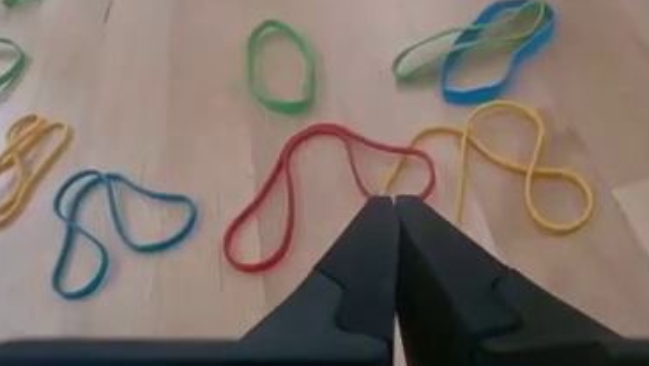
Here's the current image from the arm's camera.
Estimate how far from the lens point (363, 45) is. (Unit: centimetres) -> 30.4 centimetres
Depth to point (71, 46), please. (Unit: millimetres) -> 387 millimetres
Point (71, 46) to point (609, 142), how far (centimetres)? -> 33.7 centimetres
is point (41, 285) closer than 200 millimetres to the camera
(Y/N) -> N
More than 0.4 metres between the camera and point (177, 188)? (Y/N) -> N
